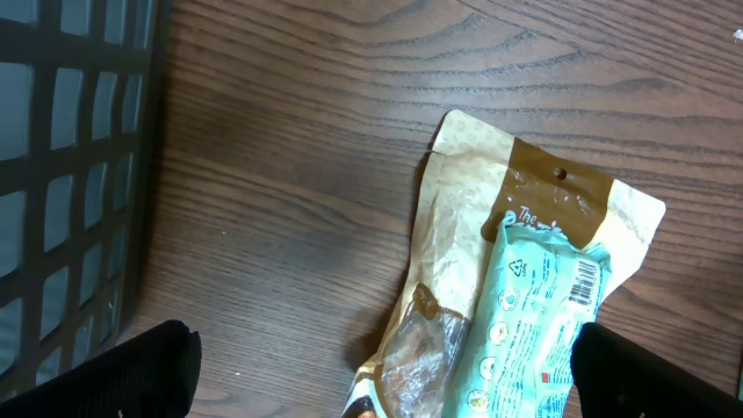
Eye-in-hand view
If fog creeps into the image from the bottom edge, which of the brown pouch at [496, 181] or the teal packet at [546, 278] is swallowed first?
the teal packet
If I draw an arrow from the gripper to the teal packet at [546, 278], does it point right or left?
right
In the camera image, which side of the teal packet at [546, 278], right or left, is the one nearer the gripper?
left
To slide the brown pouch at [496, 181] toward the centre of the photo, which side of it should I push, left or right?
right
